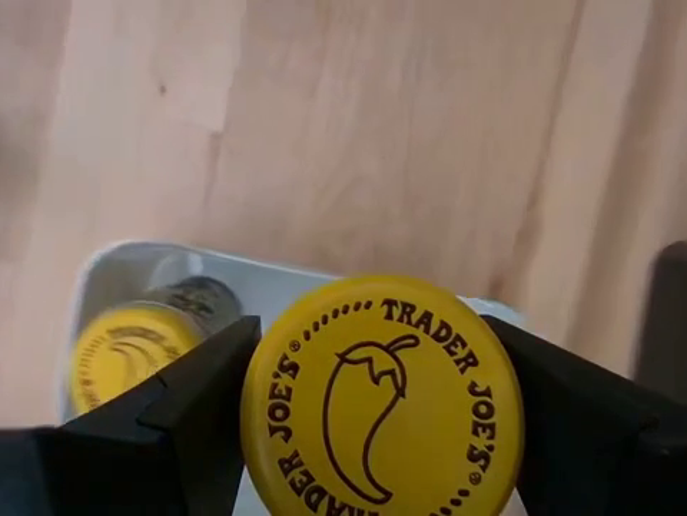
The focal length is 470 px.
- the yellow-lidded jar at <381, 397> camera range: 7.6 centimetres
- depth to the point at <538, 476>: 7.9 centimetres
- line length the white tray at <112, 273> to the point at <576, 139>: 27.3 centimetres
